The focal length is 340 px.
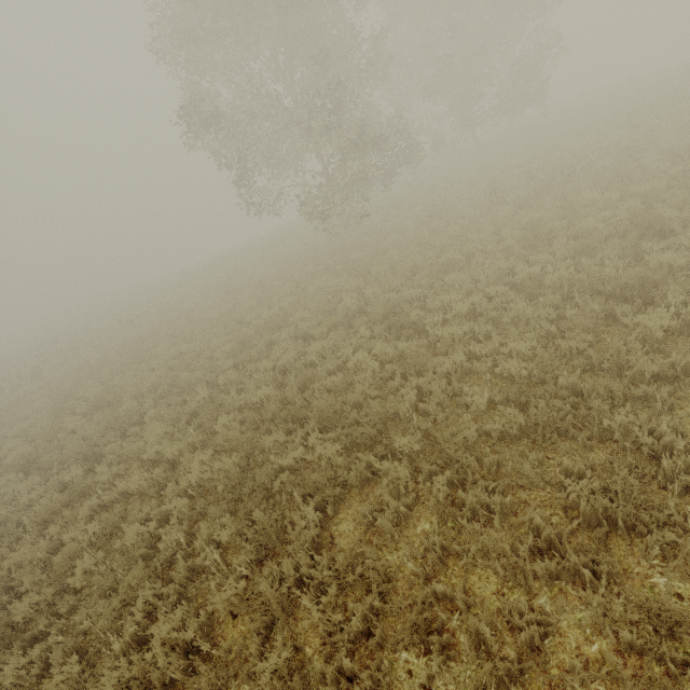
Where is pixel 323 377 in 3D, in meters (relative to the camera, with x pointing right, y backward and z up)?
(-0.47, -7.79, -0.74)

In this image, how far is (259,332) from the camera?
486 inches

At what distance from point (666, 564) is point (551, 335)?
3.87 metres

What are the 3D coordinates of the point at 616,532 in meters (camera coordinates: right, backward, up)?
(2.82, -3.58, -1.94)

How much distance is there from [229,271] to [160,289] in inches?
365

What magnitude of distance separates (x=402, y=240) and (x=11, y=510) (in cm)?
1435

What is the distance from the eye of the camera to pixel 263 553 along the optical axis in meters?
4.83

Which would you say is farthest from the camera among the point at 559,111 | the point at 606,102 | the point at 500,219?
the point at 559,111

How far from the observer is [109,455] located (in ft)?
28.0

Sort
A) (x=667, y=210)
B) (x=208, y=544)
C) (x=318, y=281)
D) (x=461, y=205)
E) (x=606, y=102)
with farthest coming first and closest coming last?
(x=606, y=102) > (x=461, y=205) > (x=318, y=281) > (x=667, y=210) > (x=208, y=544)

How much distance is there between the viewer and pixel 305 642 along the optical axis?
3.84 metres

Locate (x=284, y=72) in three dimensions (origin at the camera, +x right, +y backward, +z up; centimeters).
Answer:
(-314, -1780, 1404)

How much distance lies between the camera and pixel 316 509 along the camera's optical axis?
497 centimetres

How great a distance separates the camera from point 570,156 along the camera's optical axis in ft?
46.1

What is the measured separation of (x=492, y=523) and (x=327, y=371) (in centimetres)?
477

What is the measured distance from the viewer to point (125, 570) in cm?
526

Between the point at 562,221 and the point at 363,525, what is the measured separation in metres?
9.43

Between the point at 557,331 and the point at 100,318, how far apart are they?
34012 millimetres

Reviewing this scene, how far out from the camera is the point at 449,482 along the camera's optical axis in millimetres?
4637

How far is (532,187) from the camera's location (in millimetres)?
12875

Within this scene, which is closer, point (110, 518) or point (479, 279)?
point (110, 518)

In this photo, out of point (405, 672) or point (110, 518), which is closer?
point (405, 672)

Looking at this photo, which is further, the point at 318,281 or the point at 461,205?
the point at 461,205
